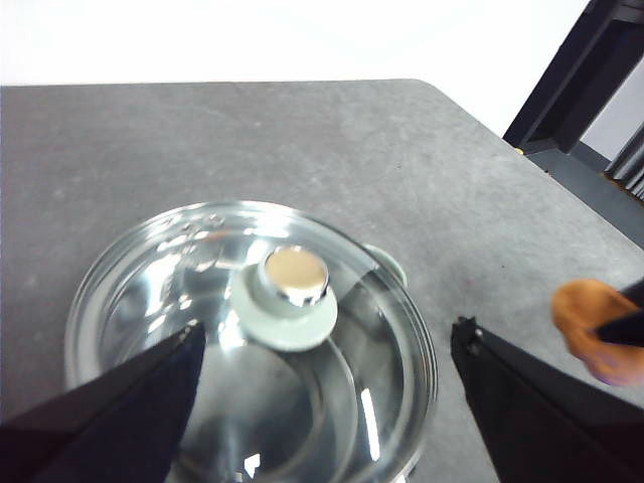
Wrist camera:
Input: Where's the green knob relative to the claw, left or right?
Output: left
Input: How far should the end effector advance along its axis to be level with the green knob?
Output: 12.2 cm
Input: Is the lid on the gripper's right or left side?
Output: left
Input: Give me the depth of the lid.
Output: 26.7 cm
